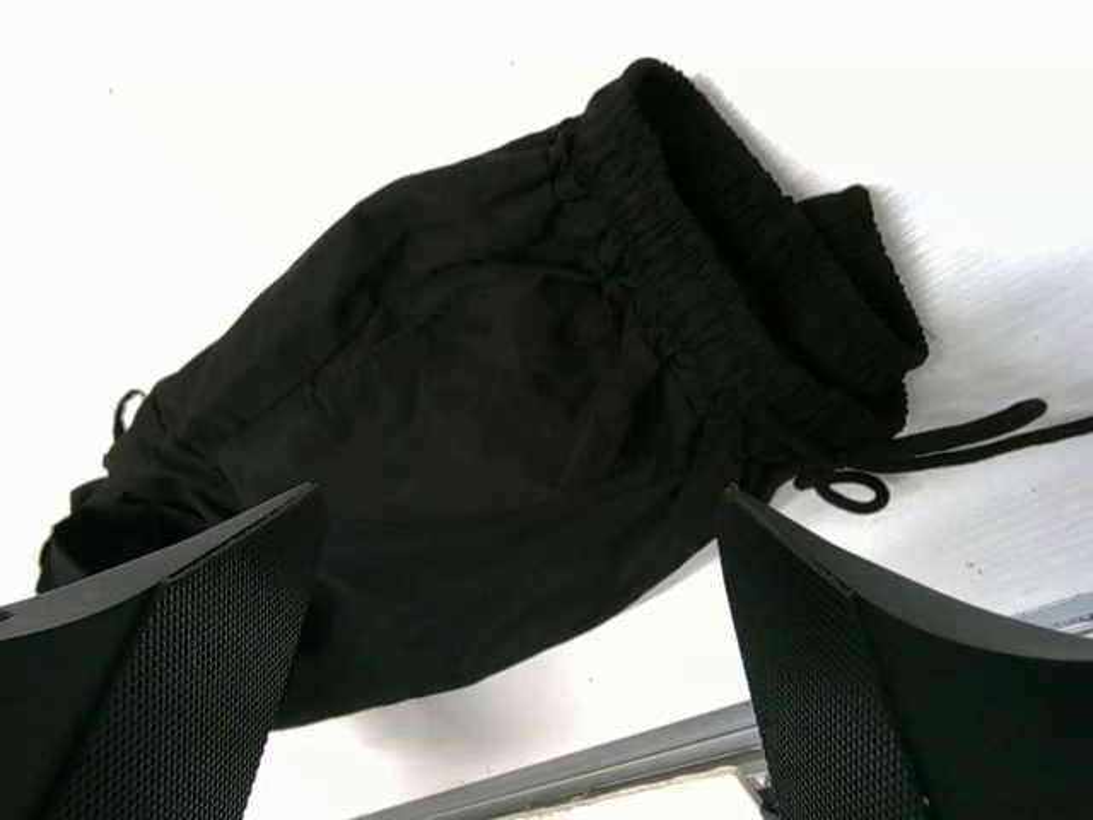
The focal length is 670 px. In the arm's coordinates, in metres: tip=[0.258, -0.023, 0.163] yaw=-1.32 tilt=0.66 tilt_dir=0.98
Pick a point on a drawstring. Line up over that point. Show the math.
Drawstring: at (965, 443)
Going straight down, the gripper lands at: (667, 363)
Gap right in the picture ≈ 0.096 m
Gap up in the picture ≈ -0.016 m
Picture right, in the arm's axes = (cos(yaw), sin(yaw)) = (cos(-1.32), sin(-1.32)) = (0.248, -0.969)
Picture up, in the arm's axes = (-sin(yaw), cos(yaw)) = (0.969, 0.248)
Move = gap right * picture right + gap up * picture up = 0.096 * (0.248, -0.969) + (-0.016) * (0.969, 0.248) = (0.008, -0.097) m
Target = tip + move = (0.258, -0.023) + (0.008, -0.097) = (0.266, -0.120) m
Distance to move = sqrt(0.008^2 + (-0.097)^2) = 0.097 m
Lined up before the move (within 0.02 m)? 0.097 >= 0.02, so no
